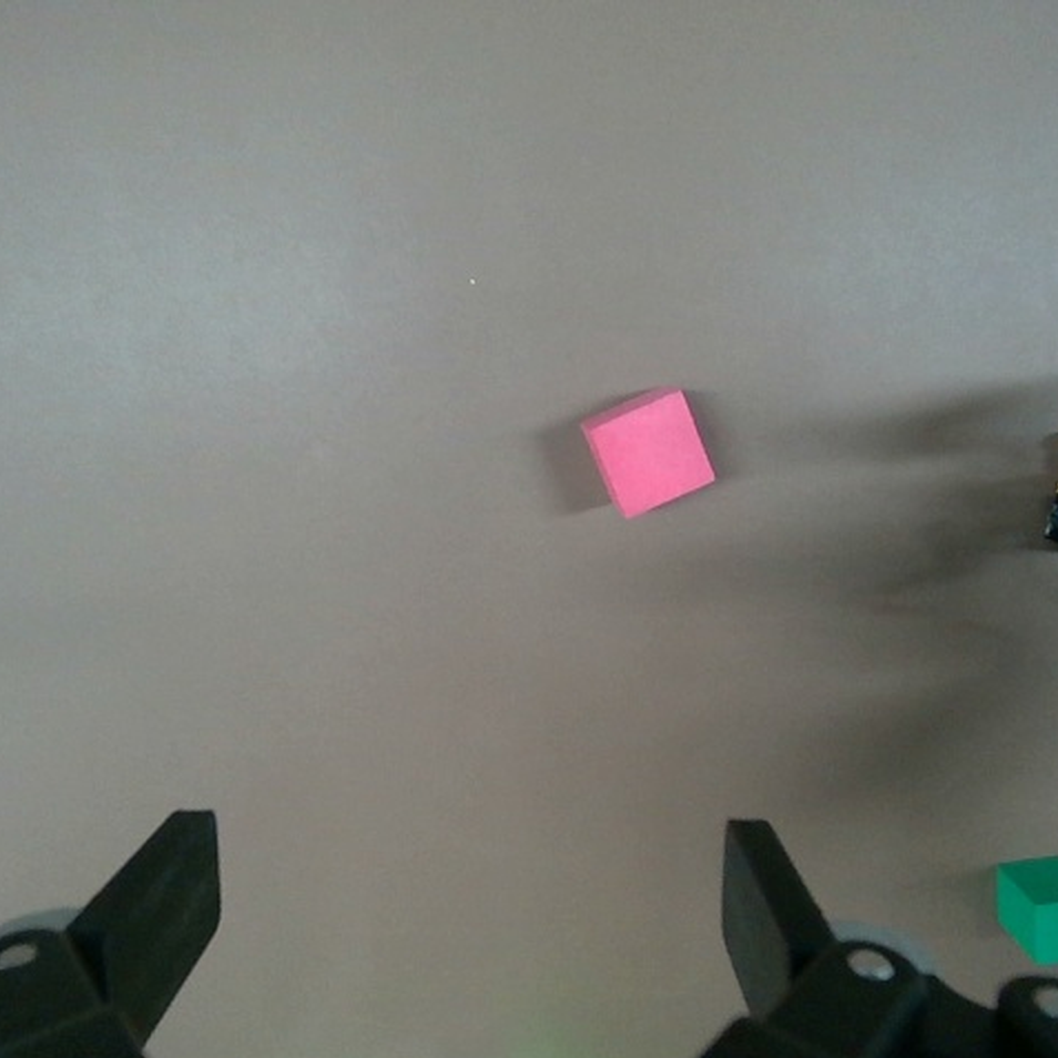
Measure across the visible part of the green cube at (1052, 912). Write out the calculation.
True span ≈ 7.4 cm
Edge pixels: (1052, 857), (1052, 963)
Apparent span = 963 - 857 = 106 px
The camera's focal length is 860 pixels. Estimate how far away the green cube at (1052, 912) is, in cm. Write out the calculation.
Depth = focal length * true span / apparent span = 860 * 7.4 / 106 = 60.0 cm
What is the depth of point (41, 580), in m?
0.583
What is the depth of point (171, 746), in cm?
61.1
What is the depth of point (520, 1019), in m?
0.666
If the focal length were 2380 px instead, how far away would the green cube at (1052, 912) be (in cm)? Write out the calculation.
Depth = focal length * true span / apparent span = 2380 * 7.4 / 106 = 166.2 cm
